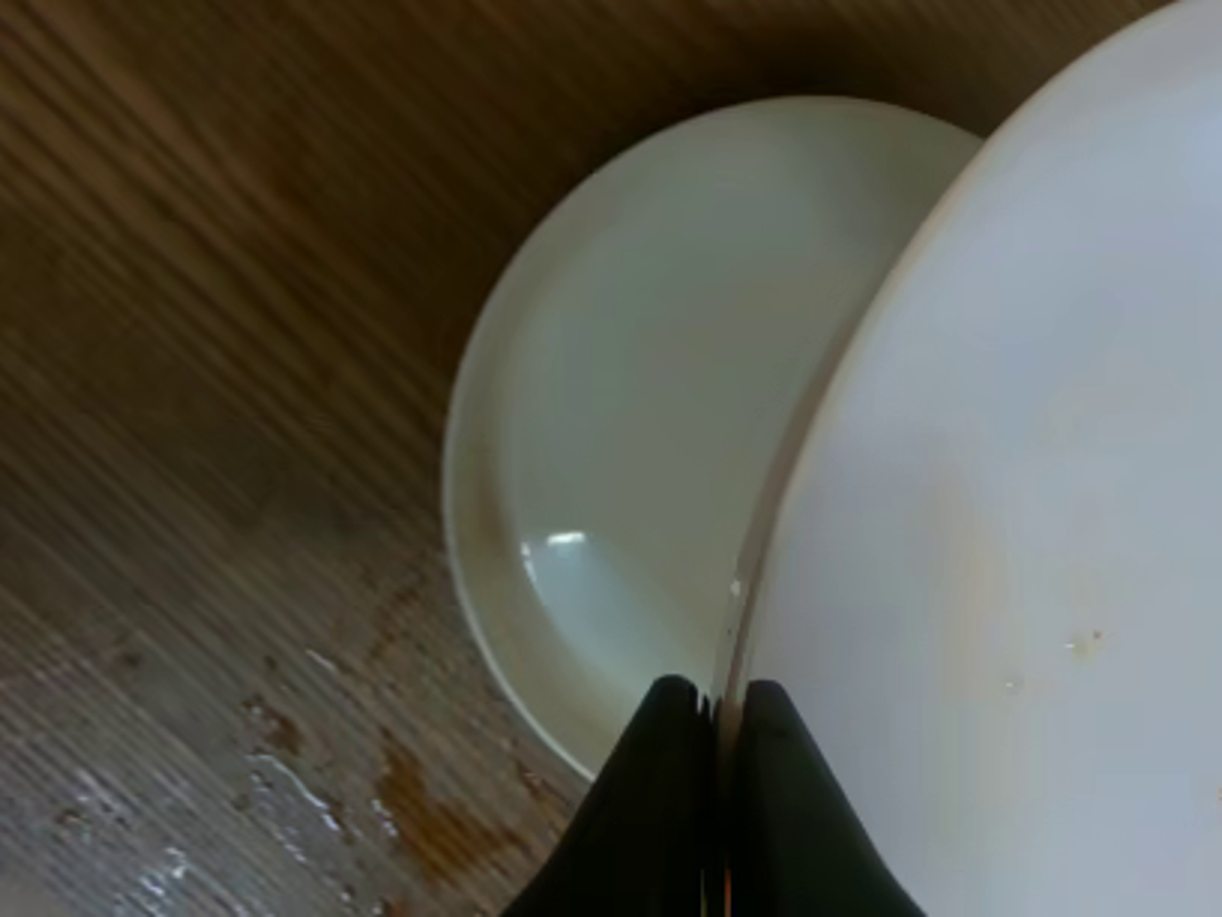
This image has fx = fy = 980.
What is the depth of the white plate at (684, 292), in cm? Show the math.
True span ~ 16.1 cm
Opposite edges: (504, 682), (795, 100)
Apparent span = sqrt((795 - 504)**2 + (682 - 100)**2) = 651 px
Distance from the camera = focal length * true span / apparent span = 980 * 16.1 / 651 = 24.2 cm
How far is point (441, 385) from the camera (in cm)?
24.4
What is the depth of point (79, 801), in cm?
23.5
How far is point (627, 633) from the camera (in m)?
0.26
